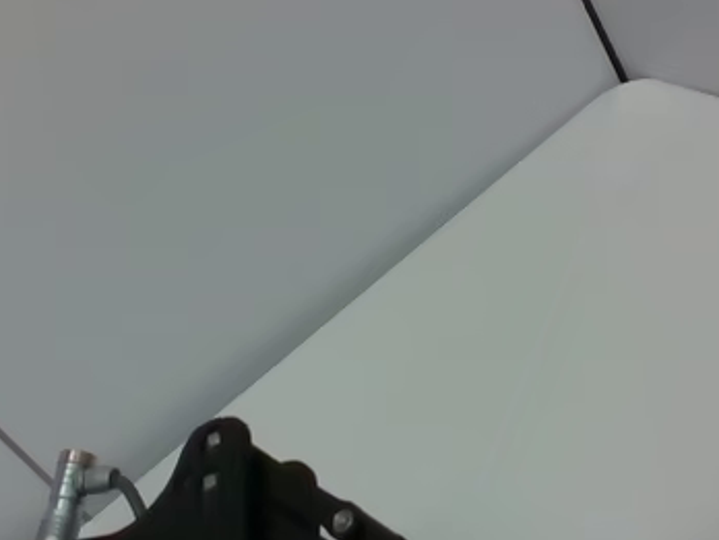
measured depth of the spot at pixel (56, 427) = 68.7 cm
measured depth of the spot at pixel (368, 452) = 58.6 cm
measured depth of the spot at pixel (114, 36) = 63.5 cm
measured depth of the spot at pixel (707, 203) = 59.9 cm
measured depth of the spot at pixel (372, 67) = 70.2 cm
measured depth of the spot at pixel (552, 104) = 76.1 cm
